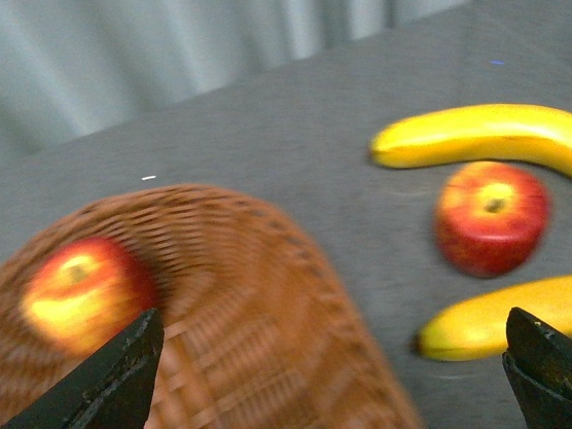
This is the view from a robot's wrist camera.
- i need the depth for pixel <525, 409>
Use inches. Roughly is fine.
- Roughly 4in.
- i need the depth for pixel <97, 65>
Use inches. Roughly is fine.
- Roughly 17in.
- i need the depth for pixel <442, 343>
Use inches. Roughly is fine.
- Roughly 9in.
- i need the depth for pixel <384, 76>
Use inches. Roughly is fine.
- Roughly 18in.
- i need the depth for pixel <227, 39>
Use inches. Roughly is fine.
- Roughly 18in.
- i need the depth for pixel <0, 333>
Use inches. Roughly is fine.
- Roughly 10in.
